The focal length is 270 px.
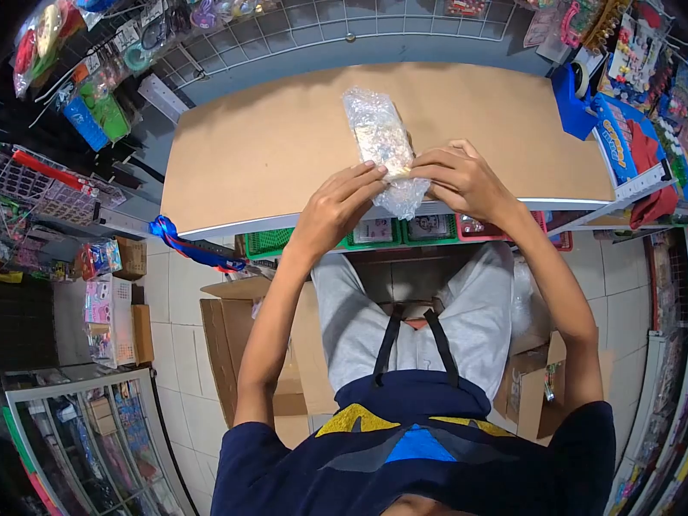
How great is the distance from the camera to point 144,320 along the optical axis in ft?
3.811

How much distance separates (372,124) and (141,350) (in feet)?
5.091

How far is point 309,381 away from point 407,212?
68.6 centimetres

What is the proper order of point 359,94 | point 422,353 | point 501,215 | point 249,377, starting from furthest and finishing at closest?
point 422,353 > point 359,94 > point 249,377 > point 501,215

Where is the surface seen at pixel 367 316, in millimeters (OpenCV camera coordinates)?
(51, 127, 568)

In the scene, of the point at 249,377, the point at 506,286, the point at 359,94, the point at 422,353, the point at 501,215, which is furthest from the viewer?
the point at 506,286

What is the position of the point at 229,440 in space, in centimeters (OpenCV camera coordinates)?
(-14.2, 22.0, 24.3)

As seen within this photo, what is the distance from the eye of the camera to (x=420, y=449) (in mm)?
222

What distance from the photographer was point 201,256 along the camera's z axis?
0.490 meters

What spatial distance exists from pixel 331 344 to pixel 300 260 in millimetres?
273

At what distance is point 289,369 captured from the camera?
3.591 ft

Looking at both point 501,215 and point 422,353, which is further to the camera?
point 422,353

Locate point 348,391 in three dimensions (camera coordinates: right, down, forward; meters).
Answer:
(0.008, 0.265, 0.479)

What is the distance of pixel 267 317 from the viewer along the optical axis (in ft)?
1.162

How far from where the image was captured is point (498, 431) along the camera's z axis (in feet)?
0.814

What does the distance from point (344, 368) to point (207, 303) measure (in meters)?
0.543

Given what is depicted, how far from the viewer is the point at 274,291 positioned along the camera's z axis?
1.171 ft

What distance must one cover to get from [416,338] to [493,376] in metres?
0.194

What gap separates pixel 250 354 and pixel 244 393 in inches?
2.38

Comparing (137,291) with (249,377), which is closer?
(249,377)

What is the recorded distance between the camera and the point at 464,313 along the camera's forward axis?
0.527 metres

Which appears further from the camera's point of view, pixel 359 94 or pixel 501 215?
pixel 359 94

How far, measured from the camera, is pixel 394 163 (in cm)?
34.2
